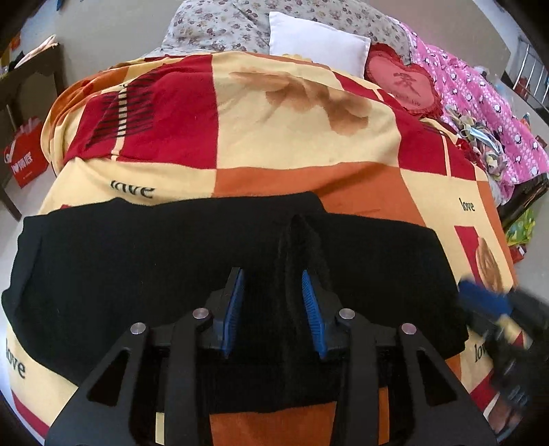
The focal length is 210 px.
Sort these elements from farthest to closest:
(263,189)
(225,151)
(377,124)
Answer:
(377,124)
(225,151)
(263,189)

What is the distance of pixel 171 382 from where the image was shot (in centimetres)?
4.3

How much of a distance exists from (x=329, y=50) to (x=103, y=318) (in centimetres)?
84.7

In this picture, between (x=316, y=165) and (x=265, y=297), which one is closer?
(x=265, y=297)

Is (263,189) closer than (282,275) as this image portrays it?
No

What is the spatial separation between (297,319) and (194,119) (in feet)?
0.763

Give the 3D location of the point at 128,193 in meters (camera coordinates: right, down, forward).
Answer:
(-0.129, -0.028, 0.157)

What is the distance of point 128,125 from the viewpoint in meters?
0.203

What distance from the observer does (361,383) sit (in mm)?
43

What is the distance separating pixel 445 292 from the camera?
0.131 meters

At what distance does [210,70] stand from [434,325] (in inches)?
16.13

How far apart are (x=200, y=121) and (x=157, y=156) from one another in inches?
2.62

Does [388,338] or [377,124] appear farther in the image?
[377,124]

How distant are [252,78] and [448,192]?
35.2cm

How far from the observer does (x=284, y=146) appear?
225 mm

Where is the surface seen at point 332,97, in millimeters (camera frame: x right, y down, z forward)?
(77, -162, 227)

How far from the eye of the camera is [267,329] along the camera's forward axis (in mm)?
105

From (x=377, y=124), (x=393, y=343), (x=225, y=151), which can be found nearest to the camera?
(x=393, y=343)

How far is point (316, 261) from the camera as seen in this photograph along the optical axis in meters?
0.129

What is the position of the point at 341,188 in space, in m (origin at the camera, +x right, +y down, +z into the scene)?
(0.074, -0.039, 0.213)

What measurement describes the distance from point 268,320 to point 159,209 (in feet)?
0.342

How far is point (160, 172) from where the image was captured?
18.2cm

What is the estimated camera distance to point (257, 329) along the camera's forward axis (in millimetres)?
105
